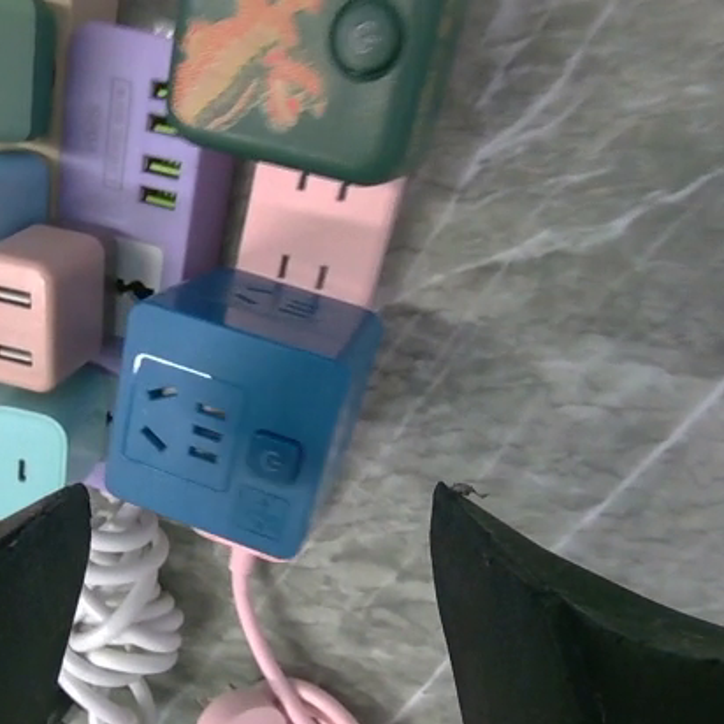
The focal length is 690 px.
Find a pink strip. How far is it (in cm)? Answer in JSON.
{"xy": [311, 231], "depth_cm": 21.3}
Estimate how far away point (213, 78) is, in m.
0.15
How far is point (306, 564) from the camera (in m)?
0.29
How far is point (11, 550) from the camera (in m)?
0.11
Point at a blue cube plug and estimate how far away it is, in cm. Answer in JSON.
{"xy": [232, 415], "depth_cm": 17.6}
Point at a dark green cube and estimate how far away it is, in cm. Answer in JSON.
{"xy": [294, 79], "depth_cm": 14.5}
